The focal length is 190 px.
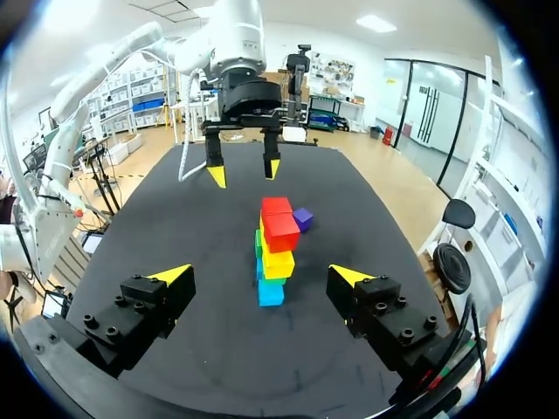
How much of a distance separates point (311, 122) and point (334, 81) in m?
1.35

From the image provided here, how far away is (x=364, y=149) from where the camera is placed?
10.012 ft

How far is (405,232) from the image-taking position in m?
1.40

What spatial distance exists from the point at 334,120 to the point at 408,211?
3.04 meters

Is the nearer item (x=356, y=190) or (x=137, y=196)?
(x=137, y=196)

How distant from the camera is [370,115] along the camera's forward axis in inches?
158.36

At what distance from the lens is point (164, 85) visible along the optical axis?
2948 millimetres

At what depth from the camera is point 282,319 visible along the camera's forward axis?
0.696 feet

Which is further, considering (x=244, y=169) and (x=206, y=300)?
(x=244, y=169)

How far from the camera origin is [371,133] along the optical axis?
3.93 meters

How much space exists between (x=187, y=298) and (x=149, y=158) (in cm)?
283.3

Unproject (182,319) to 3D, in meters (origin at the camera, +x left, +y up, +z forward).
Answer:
(0.115, -0.158, 0.194)

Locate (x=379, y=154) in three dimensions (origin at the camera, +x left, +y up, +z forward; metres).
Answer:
(-2.111, 0.920, 2.957)

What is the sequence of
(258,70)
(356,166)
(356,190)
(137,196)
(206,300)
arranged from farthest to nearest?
(356,166)
(356,190)
(137,196)
(258,70)
(206,300)

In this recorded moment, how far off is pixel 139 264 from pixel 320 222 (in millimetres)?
356

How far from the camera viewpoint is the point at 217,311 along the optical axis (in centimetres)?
21.4

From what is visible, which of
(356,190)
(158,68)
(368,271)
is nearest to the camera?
(368,271)

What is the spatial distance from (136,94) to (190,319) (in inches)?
190.04

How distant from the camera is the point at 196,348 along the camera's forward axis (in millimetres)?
165

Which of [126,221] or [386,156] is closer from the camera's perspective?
[126,221]

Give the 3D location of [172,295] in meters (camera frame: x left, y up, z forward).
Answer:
(0.047, -0.045, 0.073)

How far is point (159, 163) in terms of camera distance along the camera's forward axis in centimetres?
52.9

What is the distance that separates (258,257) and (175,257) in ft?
0.47
